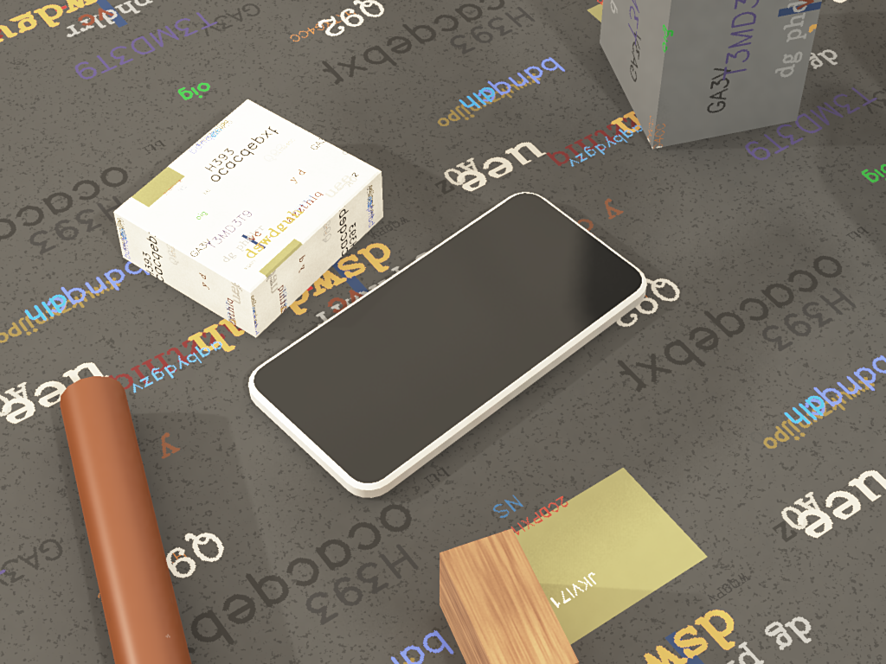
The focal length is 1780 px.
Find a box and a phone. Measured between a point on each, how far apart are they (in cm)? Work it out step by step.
Box: at (250, 216), depth ≈ 71.9 cm
Phone: at (445, 342), depth ≈ 70.4 cm
Gap in the image plane ≈ 9.4 cm
Depth gap = 71.9 − 70.4 = 1.5 cm
Total distance = √(gap in the image plane² + depth gap²) = √(9.4² + 1.5²) = 9.5 cm
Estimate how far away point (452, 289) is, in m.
0.722
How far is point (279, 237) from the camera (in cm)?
71.2
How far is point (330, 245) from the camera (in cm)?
73.1
